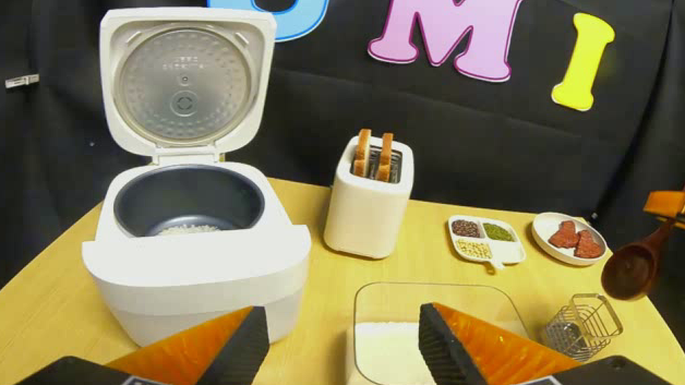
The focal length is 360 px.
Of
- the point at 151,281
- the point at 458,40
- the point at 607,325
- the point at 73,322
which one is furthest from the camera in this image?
the point at 458,40

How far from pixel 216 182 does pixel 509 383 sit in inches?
19.26

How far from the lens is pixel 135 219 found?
0.418 meters

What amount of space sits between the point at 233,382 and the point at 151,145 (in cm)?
45.6

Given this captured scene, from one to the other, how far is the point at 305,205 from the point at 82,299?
482 millimetres

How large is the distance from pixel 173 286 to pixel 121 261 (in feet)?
0.188

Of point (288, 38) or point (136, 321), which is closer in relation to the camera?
point (136, 321)

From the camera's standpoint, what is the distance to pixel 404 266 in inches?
23.44

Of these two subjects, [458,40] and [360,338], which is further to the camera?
[458,40]

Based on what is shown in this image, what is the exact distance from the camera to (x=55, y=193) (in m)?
0.778

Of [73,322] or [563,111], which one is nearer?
[73,322]

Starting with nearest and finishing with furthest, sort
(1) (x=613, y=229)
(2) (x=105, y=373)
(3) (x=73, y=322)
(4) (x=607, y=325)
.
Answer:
1. (2) (x=105, y=373)
2. (3) (x=73, y=322)
3. (4) (x=607, y=325)
4. (1) (x=613, y=229)

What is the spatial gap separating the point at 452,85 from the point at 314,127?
0.339m

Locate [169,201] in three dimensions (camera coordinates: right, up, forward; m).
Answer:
(-0.264, -0.021, 0.489)

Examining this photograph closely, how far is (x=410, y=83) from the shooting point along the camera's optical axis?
73.8 cm

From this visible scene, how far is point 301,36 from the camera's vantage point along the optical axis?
0.688 m

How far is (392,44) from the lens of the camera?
27.41 inches

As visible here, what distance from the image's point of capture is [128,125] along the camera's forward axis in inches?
16.75

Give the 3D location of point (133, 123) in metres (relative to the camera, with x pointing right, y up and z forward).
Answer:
(-0.299, 0.103, 0.425)

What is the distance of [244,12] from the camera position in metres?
0.391

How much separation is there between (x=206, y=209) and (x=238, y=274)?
10.65 inches

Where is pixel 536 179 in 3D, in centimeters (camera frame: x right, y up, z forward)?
(52.5, 2.6, 84.5)

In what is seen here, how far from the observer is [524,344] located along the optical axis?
10.7 centimetres
